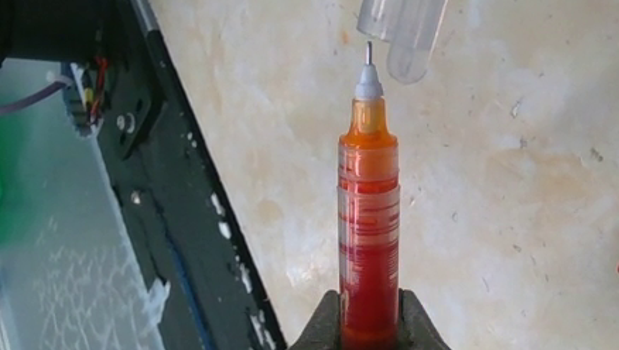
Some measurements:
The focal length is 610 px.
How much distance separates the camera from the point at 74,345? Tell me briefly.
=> It's 22.2 in away.
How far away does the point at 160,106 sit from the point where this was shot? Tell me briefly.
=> Roughly 15.9 in.
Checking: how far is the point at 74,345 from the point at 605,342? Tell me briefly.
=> Around 19.6 in.
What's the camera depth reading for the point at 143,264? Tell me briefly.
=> About 17.0 in.
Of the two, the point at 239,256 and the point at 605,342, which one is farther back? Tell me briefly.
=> The point at 239,256 lies farther out.
